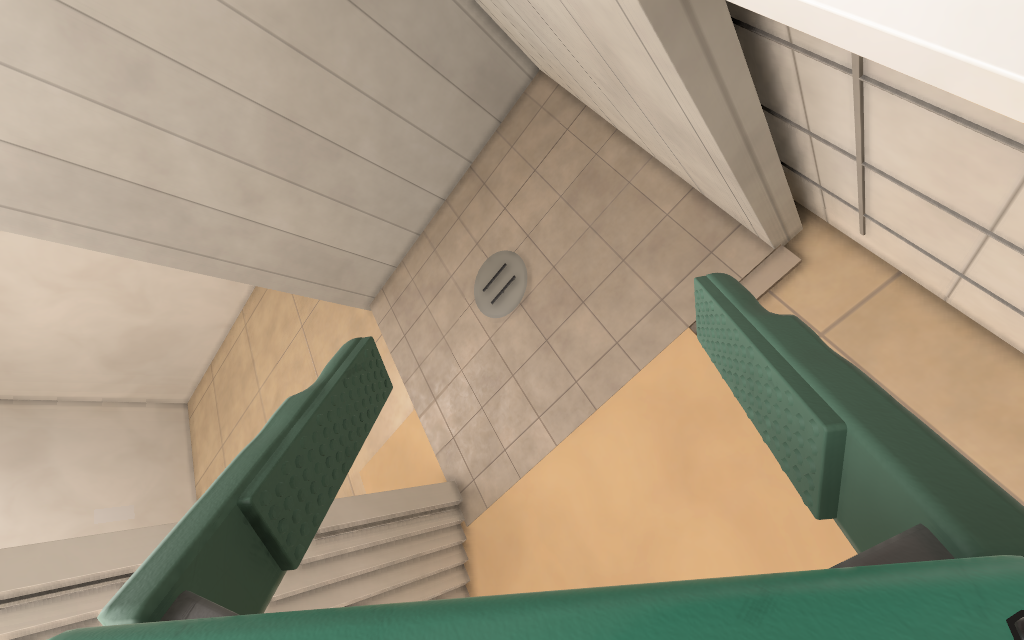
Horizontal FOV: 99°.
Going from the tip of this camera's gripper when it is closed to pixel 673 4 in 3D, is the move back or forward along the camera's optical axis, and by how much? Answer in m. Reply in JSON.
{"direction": "forward", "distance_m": 0.321}

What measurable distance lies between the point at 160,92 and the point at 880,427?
1671mm

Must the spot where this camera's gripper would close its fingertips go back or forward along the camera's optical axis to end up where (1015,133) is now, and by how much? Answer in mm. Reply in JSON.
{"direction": "forward", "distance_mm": 260}

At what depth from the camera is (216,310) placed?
3.157 meters

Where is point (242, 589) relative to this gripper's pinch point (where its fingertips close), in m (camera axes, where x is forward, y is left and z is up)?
(-0.060, 0.059, -0.047)

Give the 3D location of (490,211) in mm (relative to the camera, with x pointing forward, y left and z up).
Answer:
(1752, 86, 432)

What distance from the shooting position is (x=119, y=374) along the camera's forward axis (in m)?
3.145

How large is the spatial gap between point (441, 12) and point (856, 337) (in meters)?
1.492

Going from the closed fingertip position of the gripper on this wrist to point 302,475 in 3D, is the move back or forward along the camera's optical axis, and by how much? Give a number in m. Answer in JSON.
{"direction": "back", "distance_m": 0.043}

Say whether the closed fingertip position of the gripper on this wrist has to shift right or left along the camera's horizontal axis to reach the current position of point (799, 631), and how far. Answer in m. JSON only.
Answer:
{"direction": "right", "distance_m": 0.018}

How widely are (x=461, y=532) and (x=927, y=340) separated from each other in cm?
140.8

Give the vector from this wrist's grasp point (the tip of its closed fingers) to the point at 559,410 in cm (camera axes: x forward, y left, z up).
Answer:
(125.3, -14.5, -28.2)

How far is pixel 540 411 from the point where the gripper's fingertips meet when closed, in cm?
133.3

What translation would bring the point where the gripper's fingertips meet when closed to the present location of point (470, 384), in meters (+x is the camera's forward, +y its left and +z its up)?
(1.512, 0.162, -0.237)

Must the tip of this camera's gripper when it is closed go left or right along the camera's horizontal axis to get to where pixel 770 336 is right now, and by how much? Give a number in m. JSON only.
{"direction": "right", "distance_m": 0.050}

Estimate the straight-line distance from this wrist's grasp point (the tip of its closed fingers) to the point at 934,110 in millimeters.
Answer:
573

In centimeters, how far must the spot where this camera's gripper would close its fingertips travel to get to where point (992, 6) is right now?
25.4

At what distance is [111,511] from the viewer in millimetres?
2808

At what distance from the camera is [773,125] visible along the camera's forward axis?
0.814m

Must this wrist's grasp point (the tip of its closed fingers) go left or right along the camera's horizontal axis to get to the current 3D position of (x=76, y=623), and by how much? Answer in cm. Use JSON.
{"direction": "left", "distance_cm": 80.7}
